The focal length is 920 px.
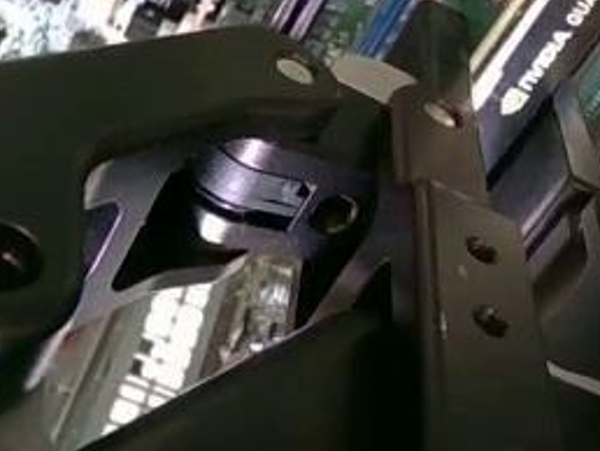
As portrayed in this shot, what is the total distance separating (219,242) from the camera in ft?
0.370

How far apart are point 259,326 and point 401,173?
0.136 meters

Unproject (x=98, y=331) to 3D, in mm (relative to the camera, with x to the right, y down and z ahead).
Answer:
(-43, 23, 217)

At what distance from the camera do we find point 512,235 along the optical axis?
0.095 meters

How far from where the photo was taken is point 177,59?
0.332 ft

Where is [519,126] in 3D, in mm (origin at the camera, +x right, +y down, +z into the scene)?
(34, -15, 137)

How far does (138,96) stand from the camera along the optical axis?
3.67 inches

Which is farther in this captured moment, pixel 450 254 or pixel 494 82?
pixel 494 82

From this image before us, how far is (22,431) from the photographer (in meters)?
0.073

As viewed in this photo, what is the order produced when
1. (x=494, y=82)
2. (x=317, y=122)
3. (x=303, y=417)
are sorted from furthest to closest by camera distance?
1. (x=494, y=82)
2. (x=317, y=122)
3. (x=303, y=417)

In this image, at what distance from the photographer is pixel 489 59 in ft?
0.433

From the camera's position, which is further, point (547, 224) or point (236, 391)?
point (547, 224)

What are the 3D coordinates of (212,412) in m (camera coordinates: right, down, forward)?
(-0.006, 0.014, 0.074)

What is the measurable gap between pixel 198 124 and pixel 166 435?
0.035 m

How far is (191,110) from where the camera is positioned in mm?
95

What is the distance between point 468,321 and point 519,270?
0.041ft

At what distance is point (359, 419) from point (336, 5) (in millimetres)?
147

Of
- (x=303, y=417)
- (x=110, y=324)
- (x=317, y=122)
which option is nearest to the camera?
(x=303, y=417)

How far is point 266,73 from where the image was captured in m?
0.106

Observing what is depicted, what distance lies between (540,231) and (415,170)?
0.033 m

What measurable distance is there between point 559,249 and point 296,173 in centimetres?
3.9

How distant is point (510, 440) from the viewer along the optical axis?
0.233 ft
